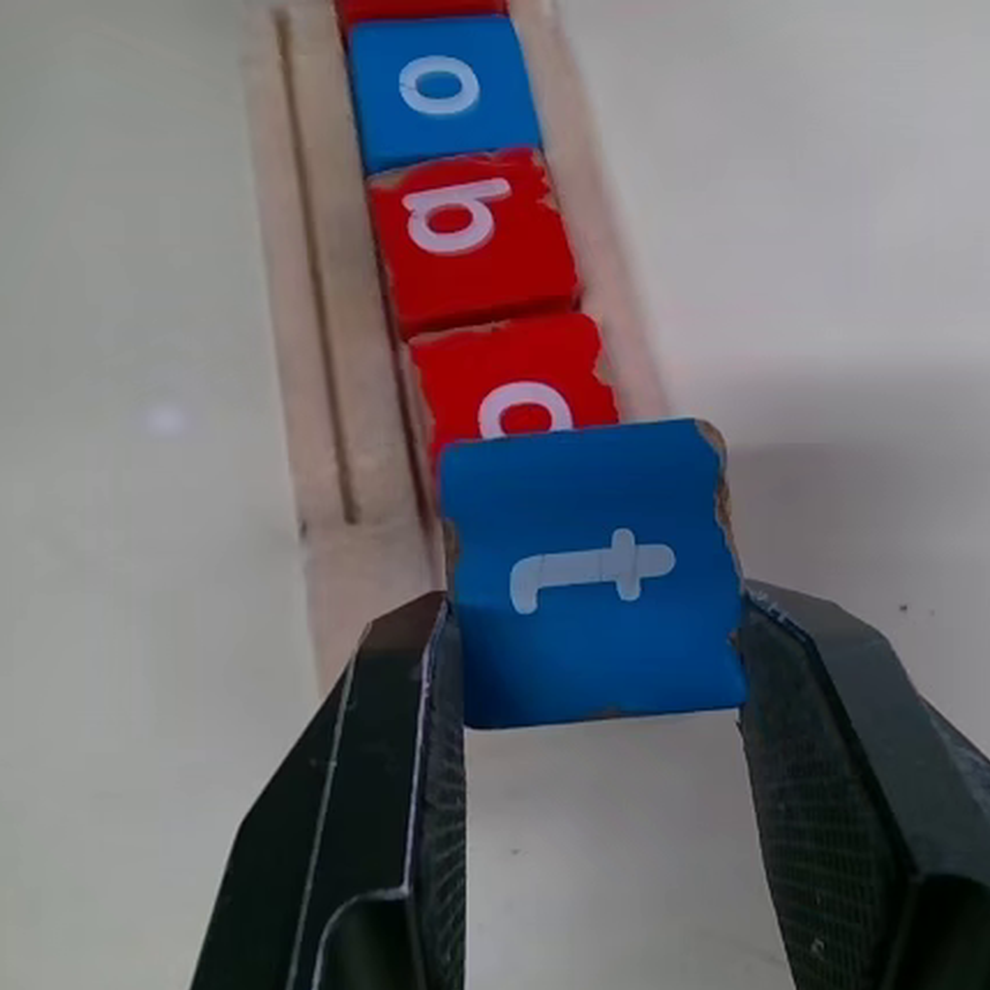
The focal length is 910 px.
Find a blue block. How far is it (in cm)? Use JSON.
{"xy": [617, 624], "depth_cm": 9.5}
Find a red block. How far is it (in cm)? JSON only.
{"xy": [469, 229], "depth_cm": 14.9}
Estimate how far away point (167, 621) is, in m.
0.137
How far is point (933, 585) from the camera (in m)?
0.141
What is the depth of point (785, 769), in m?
0.083
